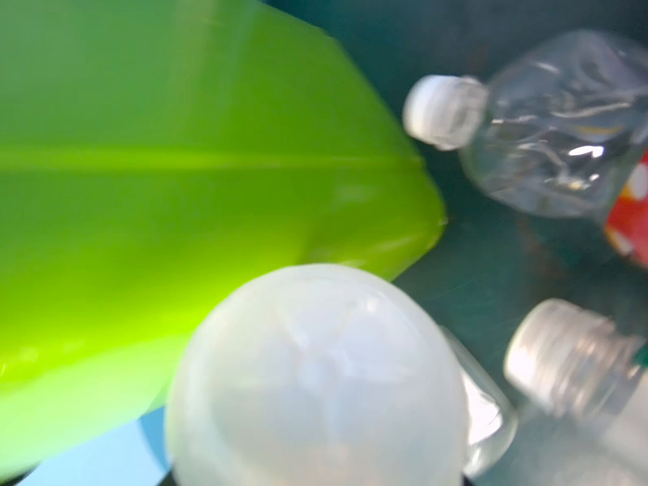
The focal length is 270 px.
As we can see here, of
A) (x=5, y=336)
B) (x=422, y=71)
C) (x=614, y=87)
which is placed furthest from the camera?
(x=422, y=71)

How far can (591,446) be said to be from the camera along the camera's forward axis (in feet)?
0.467

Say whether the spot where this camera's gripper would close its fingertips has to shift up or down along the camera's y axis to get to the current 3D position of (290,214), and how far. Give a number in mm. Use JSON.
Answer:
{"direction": "up", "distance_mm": 55}

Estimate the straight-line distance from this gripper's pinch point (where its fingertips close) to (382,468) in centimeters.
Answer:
4.1

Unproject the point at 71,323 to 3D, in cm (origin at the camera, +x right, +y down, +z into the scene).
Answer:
(-6.4, 1.9, 6.7)

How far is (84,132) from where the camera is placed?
7.3 centimetres

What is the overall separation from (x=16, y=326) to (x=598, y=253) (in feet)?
0.668

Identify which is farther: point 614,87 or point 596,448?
point 596,448

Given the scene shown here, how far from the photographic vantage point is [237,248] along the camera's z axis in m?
0.091

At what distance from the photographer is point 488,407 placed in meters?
0.161

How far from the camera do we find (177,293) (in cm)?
8.1

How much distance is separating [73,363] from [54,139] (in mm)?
56

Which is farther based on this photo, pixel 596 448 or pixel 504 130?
pixel 596 448

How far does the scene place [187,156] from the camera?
3.45 inches

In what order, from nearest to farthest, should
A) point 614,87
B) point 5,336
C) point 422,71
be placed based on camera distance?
1. point 5,336
2. point 614,87
3. point 422,71

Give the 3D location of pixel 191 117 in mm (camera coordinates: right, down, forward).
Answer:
(-48, -43, 94)

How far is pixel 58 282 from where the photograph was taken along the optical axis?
6.4cm

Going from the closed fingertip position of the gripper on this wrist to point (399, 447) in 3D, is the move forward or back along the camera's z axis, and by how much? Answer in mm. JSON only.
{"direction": "back", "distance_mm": 35}

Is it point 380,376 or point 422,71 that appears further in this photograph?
point 422,71

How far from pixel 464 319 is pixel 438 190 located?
7.9 cm

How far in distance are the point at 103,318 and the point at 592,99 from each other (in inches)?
6.11

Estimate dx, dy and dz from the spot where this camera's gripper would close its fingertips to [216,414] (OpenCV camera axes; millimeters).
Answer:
(-18, -8, -35)

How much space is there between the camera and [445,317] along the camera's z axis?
193 millimetres

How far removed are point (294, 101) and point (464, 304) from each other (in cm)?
15.3

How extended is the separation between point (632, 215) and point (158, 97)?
0.152 meters

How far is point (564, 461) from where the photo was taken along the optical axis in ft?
0.498

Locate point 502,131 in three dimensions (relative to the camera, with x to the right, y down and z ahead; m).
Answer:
(0.072, -0.042, 0.112)
